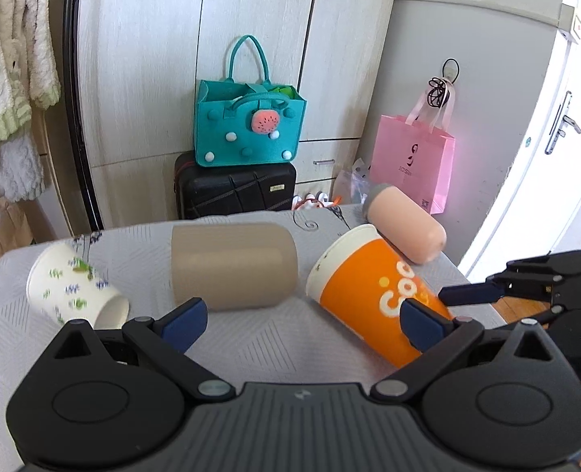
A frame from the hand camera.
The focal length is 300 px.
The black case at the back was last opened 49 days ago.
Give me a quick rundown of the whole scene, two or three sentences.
A grey surface holds several chunky rounded objects: a white one with green marks, a greyish-beige block, an orange one with white patches and a smaller pinkish-tan one. Behind them are a teal handbag on top of a black case and a pink bag hanging by a grey wall. Black gripper parts fill the bottom of the view, and light-coloured clothing hangs at the left edge.
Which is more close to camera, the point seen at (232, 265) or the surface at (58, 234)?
The point seen at (232, 265).
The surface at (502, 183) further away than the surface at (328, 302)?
Yes.
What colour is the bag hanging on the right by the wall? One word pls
Pink
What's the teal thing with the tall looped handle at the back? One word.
Handbag
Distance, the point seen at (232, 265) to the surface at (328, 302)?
8.6 cm.
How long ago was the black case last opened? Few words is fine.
49 days ago
